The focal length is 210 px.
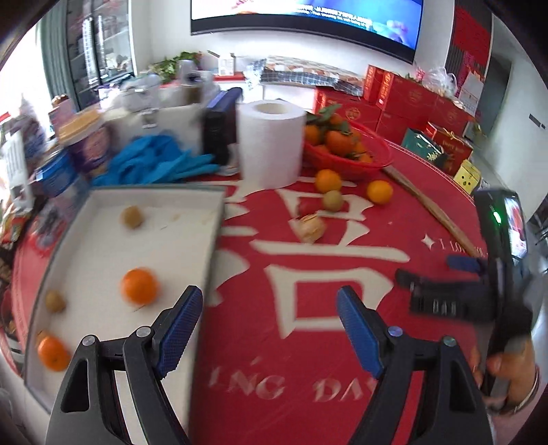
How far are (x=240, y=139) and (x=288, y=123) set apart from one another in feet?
0.21

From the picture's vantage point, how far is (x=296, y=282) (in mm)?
194

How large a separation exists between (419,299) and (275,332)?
0.499 feet

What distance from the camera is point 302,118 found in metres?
0.21

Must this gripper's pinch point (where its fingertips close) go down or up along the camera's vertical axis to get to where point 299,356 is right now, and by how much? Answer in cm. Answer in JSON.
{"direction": "down", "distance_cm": 6.7}

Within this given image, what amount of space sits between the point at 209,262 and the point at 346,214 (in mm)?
174

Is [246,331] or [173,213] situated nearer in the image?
[246,331]

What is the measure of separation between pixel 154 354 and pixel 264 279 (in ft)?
0.46

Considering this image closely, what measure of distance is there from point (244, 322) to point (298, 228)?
11.8 centimetres

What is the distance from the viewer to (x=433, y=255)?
0.22m

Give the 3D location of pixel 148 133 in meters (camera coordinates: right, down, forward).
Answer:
(-0.170, -0.141, 0.237)

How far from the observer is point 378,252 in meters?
0.22

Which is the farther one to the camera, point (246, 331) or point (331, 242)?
point (331, 242)

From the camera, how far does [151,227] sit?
21.9cm

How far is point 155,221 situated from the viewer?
0.735ft

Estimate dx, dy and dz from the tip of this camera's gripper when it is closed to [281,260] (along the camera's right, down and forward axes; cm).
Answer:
(1.2, -0.8, 7.7)

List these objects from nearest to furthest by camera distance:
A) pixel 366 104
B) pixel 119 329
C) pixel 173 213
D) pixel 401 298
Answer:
pixel 119 329, pixel 401 298, pixel 173 213, pixel 366 104

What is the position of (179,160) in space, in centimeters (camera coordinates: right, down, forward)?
(-11.3, -9.2, 23.8)

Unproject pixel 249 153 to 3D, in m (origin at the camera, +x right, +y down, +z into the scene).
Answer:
(-0.023, -0.095, 0.239)

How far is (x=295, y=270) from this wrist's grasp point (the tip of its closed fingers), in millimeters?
75

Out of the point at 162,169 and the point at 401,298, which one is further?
the point at 162,169

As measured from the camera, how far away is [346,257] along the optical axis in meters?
0.21

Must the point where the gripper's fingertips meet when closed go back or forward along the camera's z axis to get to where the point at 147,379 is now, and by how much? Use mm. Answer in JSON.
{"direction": "back", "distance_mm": 85}

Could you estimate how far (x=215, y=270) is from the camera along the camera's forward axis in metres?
0.20

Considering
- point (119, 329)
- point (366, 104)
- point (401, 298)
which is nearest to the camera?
point (119, 329)

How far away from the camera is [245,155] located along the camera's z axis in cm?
24.7

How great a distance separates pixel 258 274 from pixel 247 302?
0.097 ft
